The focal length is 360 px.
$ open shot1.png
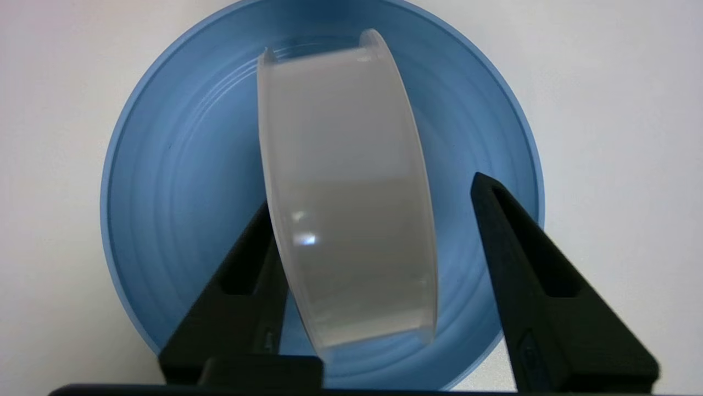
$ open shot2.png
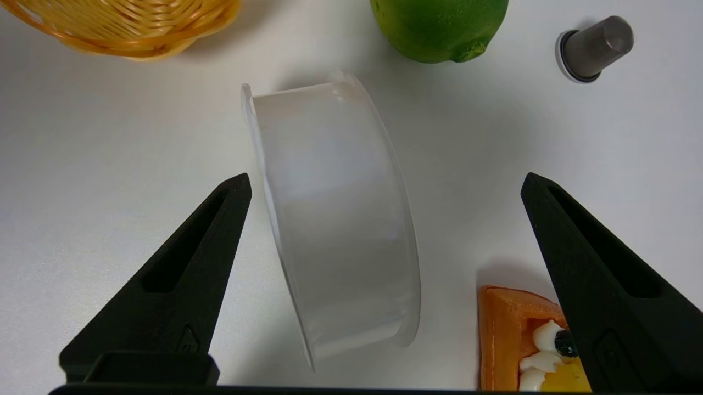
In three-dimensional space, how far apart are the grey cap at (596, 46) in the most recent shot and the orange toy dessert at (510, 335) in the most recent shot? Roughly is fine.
17 centimetres.
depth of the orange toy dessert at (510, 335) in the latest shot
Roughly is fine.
18 centimetres.
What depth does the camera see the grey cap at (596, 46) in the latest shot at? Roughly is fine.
21 centimetres.
